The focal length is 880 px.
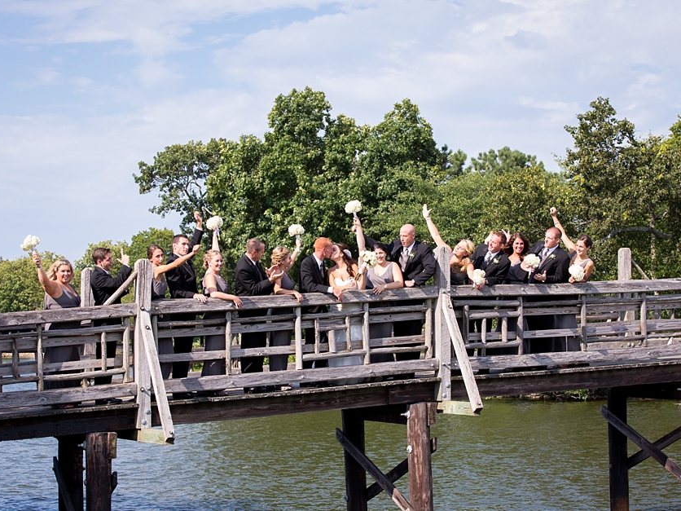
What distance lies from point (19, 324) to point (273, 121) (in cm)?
3370

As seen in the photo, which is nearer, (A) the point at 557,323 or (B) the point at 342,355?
(B) the point at 342,355

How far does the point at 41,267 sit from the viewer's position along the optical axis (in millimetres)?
8783

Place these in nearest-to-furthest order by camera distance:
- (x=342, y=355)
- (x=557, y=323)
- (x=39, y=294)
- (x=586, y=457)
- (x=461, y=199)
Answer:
(x=342, y=355), (x=557, y=323), (x=586, y=457), (x=461, y=199), (x=39, y=294)

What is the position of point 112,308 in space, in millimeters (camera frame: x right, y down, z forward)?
(-2342, 543, 8983)

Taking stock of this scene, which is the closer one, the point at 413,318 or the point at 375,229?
the point at 413,318

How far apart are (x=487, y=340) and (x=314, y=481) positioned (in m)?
9.59

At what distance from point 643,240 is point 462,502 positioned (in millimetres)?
14617

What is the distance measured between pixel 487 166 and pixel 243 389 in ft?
172

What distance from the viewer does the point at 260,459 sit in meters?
23.7

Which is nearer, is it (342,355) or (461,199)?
(342,355)

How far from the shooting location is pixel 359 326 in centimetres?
1065

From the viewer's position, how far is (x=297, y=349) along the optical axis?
10.1 meters

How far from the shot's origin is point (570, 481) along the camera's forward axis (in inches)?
772

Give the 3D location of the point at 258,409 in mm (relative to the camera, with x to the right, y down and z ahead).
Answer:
(-932, 1752, 9986)

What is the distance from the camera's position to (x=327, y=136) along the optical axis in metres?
41.7

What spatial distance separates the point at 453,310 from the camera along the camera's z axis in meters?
11.1

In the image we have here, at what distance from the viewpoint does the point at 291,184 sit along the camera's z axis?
130 ft

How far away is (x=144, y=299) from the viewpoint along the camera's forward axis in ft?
29.6

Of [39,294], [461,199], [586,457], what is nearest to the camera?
[586,457]

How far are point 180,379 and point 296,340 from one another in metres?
1.43

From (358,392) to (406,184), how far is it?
2828 cm

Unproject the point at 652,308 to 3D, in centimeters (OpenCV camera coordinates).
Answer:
(454, 77, 1283)
